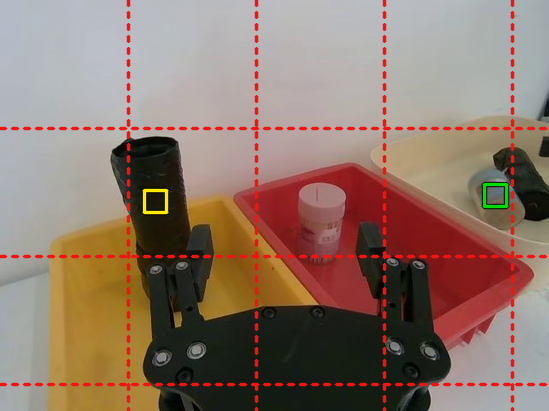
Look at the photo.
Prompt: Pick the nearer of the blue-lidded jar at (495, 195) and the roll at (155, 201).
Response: roll

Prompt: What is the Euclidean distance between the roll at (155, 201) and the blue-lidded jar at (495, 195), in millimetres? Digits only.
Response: 457

